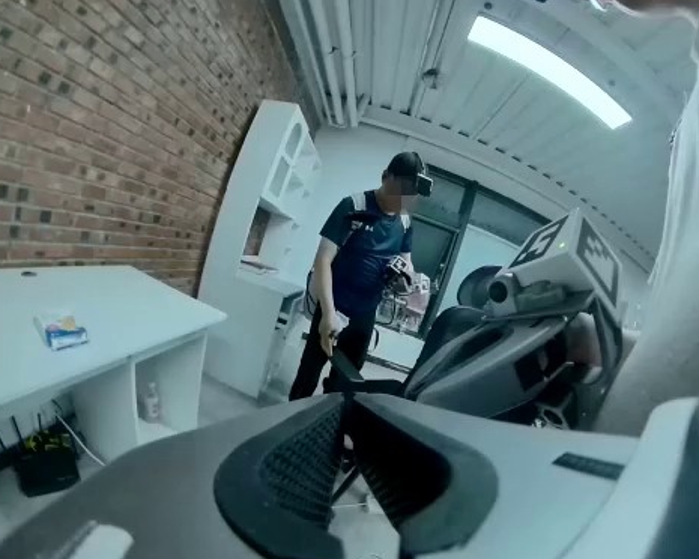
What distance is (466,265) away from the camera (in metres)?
2.862

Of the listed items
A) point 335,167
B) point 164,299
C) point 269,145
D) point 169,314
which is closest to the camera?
point 169,314

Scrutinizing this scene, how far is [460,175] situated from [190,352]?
11.041 ft

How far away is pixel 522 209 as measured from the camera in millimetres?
2751

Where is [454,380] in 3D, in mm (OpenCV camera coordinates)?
(60, 57, 116)

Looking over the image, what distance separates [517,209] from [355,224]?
3.004 metres

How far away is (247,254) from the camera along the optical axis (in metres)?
1.924

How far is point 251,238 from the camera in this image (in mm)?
1891

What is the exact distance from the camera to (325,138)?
2.453 m

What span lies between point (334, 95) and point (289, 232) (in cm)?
141.0

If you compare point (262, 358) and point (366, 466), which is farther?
point (262, 358)

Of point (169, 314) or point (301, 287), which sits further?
point (301, 287)

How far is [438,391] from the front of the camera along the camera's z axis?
0.115 metres

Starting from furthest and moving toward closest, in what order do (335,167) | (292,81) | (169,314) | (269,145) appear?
1. (335,167)
2. (292,81)
3. (269,145)
4. (169,314)

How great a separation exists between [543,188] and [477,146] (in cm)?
108.2

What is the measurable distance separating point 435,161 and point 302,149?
6.145ft

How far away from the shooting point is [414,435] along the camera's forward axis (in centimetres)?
6.6

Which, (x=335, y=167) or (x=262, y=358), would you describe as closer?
(x=262, y=358)

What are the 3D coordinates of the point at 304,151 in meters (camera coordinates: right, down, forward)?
(-0.366, -1.061, 1.711)

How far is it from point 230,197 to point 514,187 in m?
3.264

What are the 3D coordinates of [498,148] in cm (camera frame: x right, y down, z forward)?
(184.5, -163.2, 231.5)

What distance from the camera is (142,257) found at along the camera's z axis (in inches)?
34.99

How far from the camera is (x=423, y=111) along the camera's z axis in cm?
222.9
